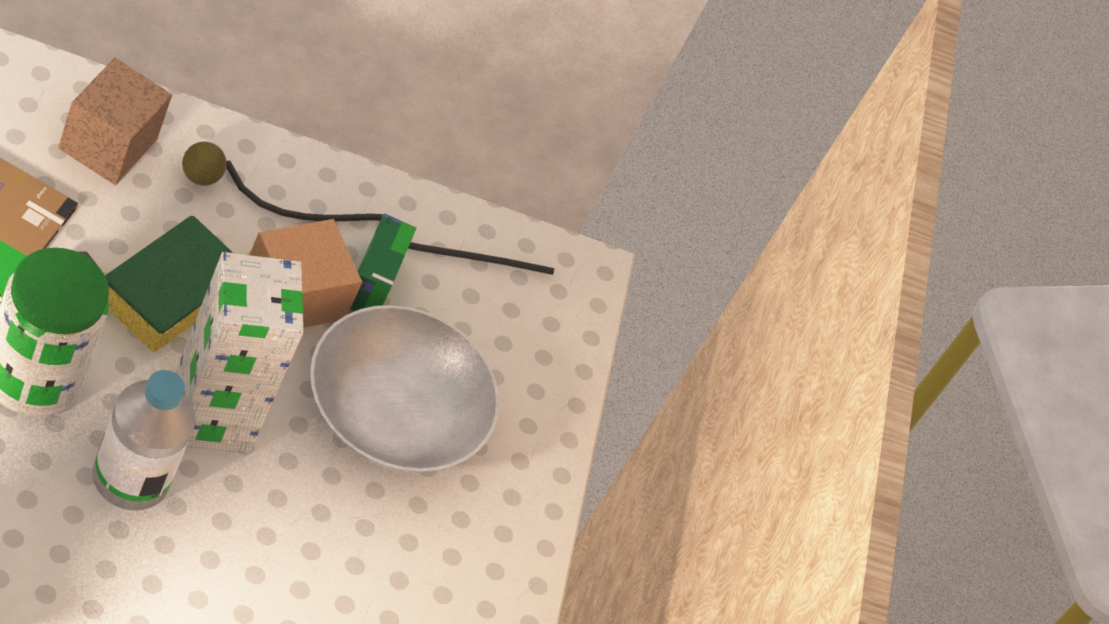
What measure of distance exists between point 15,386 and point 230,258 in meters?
0.215

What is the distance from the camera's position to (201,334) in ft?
7.558

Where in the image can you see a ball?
[204,163]

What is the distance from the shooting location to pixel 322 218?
2.548 meters

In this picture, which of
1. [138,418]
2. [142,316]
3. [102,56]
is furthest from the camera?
[102,56]

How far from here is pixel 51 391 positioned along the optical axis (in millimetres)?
2307

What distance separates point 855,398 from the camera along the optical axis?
2.133 meters

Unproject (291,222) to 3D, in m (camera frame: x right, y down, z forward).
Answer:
(-0.239, -0.081, 2.541)

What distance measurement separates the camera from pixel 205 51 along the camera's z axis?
2996mm

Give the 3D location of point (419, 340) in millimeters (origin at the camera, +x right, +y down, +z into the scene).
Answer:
(-120, 25, 2483)

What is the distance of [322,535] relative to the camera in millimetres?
2365

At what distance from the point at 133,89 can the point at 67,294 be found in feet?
0.970

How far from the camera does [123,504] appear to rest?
2313 millimetres

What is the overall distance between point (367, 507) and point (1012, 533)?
151.2 centimetres

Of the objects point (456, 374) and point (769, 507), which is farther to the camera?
point (456, 374)

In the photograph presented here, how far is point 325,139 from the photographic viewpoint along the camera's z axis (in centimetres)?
307.4

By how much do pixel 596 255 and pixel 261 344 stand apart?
0.478m
